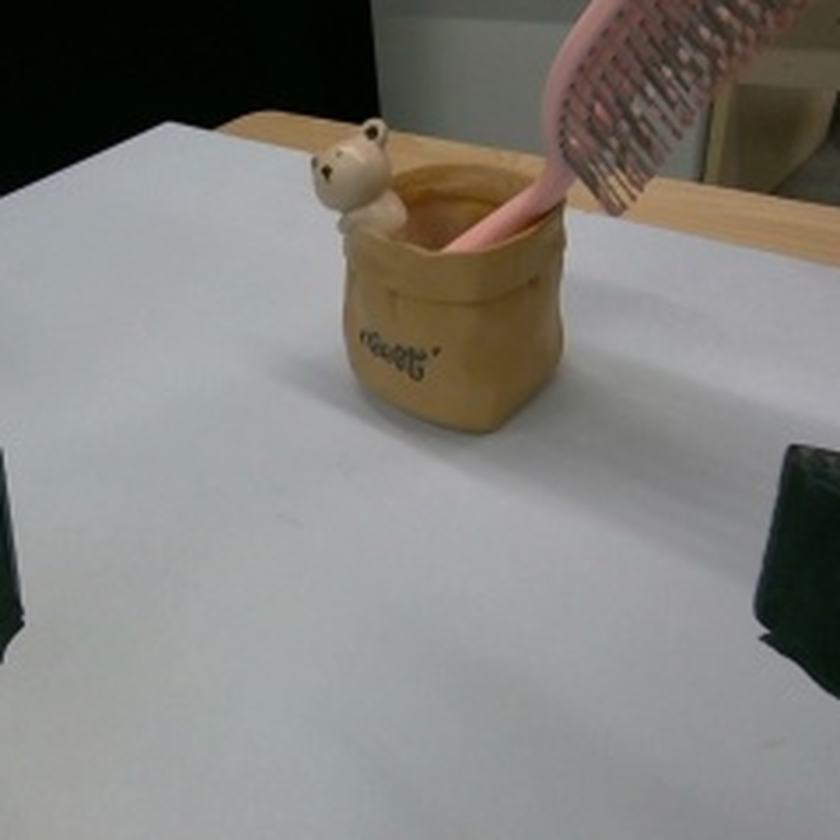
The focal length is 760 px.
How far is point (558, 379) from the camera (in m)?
0.300
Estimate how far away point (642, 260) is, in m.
0.357
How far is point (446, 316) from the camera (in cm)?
25.3
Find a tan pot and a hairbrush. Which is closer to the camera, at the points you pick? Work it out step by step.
Tan pot: at (456, 337), depth ~ 25.6 cm
Hairbrush: at (649, 54), depth ~ 18.8 cm
Depths: 18.8 < 25.6
Answer: hairbrush
